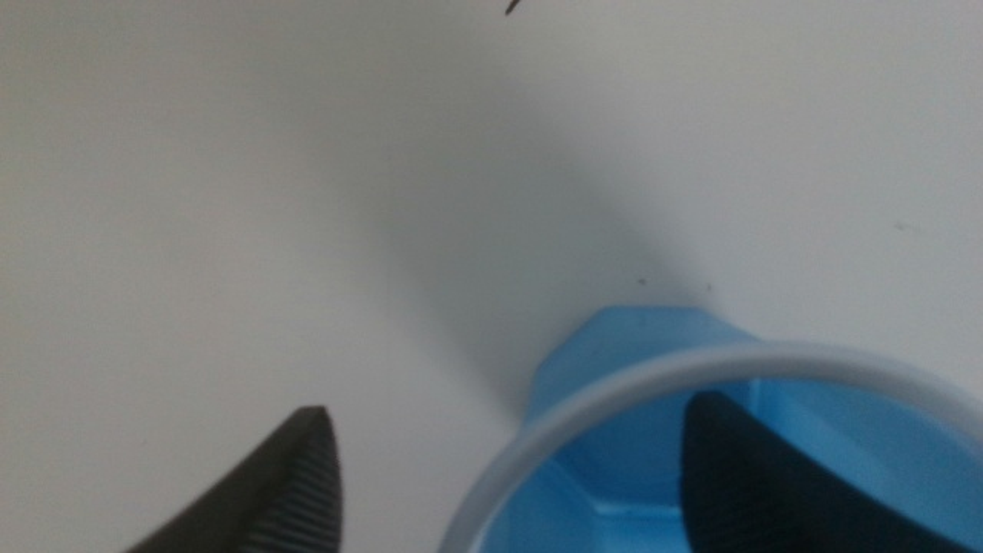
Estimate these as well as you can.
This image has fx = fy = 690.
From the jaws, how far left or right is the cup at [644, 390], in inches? 1.2 in right.
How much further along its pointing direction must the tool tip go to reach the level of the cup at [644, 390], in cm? 3.2 cm.
